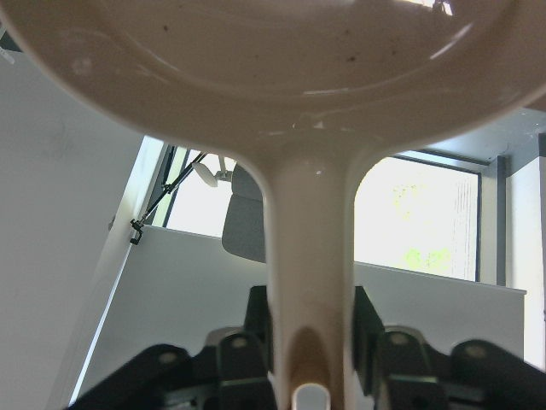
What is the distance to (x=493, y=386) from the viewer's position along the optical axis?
0.092m

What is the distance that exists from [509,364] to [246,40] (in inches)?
5.90

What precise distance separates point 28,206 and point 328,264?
180.2cm

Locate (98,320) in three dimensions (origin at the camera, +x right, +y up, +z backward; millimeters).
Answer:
(-748, -481, -1641)

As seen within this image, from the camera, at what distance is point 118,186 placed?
166.4 centimetres

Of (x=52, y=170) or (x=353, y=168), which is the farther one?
(x=52, y=170)

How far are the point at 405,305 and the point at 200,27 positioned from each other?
1.761m

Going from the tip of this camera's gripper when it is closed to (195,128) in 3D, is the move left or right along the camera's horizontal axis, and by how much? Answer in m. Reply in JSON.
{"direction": "left", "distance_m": 0.042}

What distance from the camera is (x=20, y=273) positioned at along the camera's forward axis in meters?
1.518

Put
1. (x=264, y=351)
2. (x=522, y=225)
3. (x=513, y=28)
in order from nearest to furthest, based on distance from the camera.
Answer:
(x=264, y=351), (x=513, y=28), (x=522, y=225)

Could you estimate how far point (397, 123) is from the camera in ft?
0.492

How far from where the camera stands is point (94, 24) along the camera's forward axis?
0.156 meters

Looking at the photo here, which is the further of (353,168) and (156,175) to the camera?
(156,175)

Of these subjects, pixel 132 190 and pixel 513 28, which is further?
pixel 132 190

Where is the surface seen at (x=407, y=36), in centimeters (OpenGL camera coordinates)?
(5.5, 7.2, -17.1)

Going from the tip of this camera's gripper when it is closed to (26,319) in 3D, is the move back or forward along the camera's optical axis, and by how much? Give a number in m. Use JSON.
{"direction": "forward", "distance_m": 1.305}

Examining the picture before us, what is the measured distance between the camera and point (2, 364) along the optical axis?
55.34 inches

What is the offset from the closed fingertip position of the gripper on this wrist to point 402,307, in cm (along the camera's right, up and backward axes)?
(52.5, -41.2, -158.7)

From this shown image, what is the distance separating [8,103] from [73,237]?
2.404 ft

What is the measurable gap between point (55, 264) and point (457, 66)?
1686 mm

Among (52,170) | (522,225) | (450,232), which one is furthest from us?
(450,232)

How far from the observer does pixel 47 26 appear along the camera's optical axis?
0.132m

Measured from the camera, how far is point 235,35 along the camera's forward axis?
17.1cm

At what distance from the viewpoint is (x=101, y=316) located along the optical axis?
1.662 metres

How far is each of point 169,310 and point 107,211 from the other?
495 mm

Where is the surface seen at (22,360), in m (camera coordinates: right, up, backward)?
(-0.918, -0.559, -1.415)

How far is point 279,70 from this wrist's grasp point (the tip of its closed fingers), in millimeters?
99
